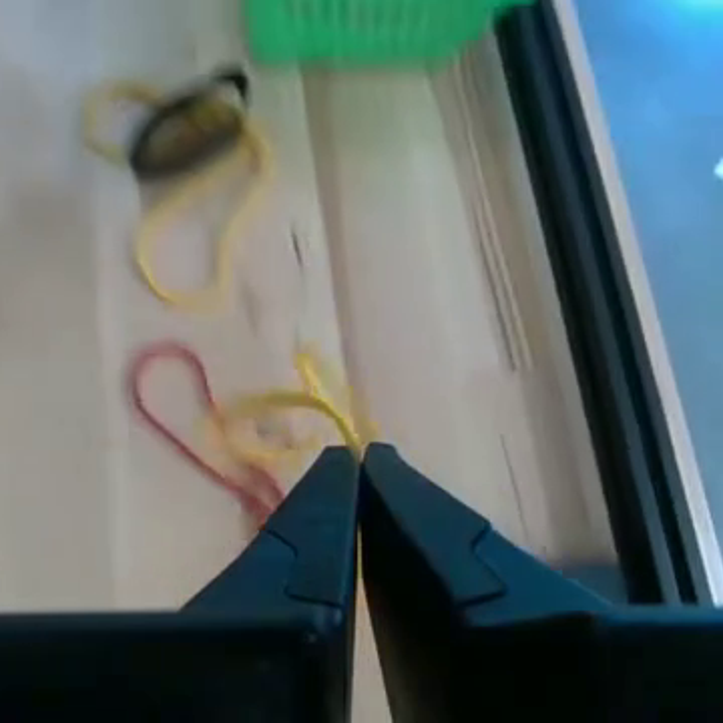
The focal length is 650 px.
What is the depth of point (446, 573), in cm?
6.4
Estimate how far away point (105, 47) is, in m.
0.265
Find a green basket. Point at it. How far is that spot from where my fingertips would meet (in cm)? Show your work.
Where the fingertips would meet: at (364, 472), depth ≈ 10.9 cm
Green basket: at (344, 33), depth ≈ 25.7 cm
Ahead = object depth - fingertip depth = 25.7 - 10.9 = 14.8 cm
Right of the fingertips ≈ 0.6 cm
Down from the fingertips ≈ -14.9 cm
Total distance = sqrt(ahead^2 + right^2 + down^2) = sqrt(14.8^2 + 0.6^2 + (-14.9)^2) = 21.0 cm
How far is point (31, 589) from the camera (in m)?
0.210
